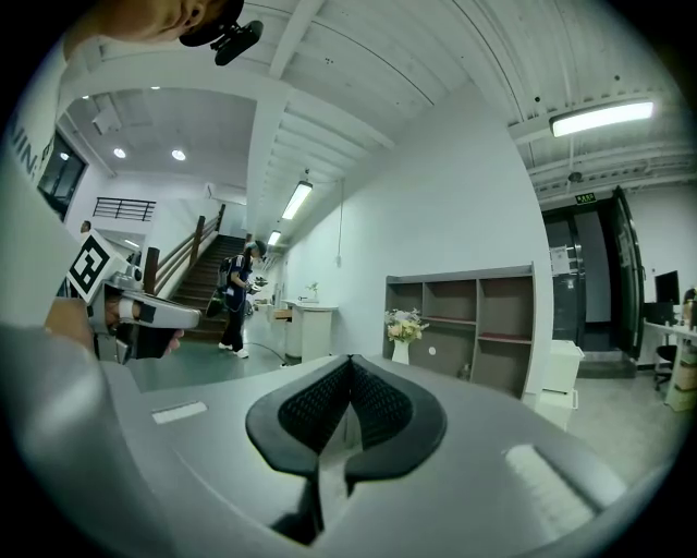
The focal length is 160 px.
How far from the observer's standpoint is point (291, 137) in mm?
1510

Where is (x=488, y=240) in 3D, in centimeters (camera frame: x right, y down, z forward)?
(73.2, -18.6, 71.2)

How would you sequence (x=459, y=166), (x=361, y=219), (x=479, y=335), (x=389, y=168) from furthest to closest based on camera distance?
(x=361, y=219) → (x=389, y=168) → (x=459, y=166) → (x=479, y=335)

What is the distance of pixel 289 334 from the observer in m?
1.96

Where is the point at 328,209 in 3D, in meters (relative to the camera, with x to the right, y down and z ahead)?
(-0.364, -1.066, 2.544)

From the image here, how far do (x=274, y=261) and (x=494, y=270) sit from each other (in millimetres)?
5035

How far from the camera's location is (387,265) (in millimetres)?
1349

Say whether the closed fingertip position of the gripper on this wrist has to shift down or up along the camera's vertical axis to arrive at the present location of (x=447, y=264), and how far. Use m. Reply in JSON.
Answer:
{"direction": "up", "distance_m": 0.121}

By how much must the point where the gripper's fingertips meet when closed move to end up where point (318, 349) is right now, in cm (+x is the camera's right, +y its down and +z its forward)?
(-31.0, 67.6, 141.2)

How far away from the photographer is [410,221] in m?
1.19

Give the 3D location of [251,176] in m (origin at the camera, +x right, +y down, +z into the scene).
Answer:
(-1.377, -1.374, 1.858)

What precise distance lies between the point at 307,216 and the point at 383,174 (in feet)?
7.89

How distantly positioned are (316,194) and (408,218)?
6.928ft

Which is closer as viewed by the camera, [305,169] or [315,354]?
[315,354]

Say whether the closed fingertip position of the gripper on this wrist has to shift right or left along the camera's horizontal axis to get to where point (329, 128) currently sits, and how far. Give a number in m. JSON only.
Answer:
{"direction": "left", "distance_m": 0.222}

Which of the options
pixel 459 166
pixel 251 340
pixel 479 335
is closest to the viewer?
pixel 479 335

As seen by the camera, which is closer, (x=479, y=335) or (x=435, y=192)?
(x=479, y=335)

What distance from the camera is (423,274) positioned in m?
1.06

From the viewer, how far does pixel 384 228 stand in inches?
55.88

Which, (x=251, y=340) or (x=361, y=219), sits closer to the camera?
(x=361, y=219)

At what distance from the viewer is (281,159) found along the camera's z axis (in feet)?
6.10

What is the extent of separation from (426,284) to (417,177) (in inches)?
34.59

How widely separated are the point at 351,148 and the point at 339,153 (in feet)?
0.56

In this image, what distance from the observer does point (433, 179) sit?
3.334 feet

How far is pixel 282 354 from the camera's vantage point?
200.6cm

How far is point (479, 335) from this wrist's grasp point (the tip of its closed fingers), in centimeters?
84.4

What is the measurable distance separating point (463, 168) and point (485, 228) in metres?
0.45
